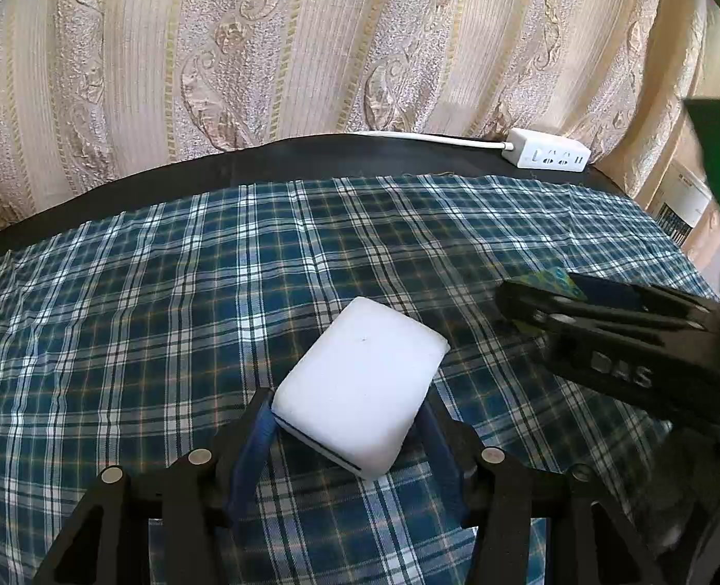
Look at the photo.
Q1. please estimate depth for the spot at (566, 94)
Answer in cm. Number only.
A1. 31

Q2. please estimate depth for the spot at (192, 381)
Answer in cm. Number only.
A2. 13

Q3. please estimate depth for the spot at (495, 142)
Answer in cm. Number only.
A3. 33

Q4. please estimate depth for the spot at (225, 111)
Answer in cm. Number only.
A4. 24

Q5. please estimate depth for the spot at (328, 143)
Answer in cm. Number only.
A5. 29

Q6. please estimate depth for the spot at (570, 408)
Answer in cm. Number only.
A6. 13

